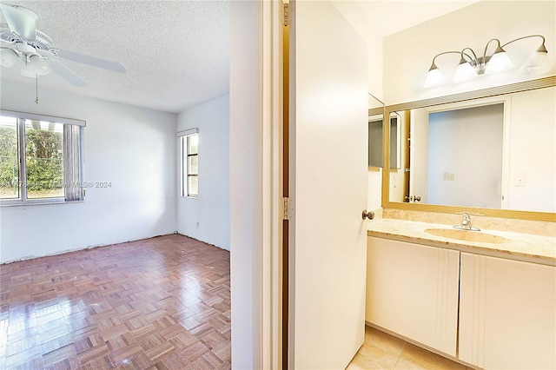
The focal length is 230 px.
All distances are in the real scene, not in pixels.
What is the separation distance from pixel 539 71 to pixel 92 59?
3.15 m

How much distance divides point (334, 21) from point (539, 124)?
4.97 ft

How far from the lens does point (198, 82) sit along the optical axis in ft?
10.4

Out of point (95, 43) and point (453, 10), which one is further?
point (95, 43)

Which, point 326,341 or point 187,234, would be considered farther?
point 187,234

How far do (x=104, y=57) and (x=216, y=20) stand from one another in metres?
1.41

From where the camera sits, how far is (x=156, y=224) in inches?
179

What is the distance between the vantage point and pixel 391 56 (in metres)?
2.08

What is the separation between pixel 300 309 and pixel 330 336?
373 mm

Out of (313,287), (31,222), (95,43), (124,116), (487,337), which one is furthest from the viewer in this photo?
(124,116)

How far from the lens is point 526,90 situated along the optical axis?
5.05ft

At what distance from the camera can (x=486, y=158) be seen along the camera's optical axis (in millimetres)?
1719

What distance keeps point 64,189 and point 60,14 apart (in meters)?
2.75

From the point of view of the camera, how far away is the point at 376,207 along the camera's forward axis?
208cm

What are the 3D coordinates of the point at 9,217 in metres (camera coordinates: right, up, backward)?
(-3.58, -0.43, -3.11)

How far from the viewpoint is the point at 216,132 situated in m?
3.87

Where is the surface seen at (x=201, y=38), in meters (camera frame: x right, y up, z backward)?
(-0.69, 1.32, -2.11)

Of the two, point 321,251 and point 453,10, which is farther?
point 453,10

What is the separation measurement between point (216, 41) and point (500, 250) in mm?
2580

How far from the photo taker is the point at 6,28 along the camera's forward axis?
159 cm

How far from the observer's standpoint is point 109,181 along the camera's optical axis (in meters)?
3.96

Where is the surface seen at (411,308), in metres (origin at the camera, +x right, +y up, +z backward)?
(0.86, -0.80, -1.51)

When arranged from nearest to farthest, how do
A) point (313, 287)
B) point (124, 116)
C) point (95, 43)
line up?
point (313, 287)
point (95, 43)
point (124, 116)
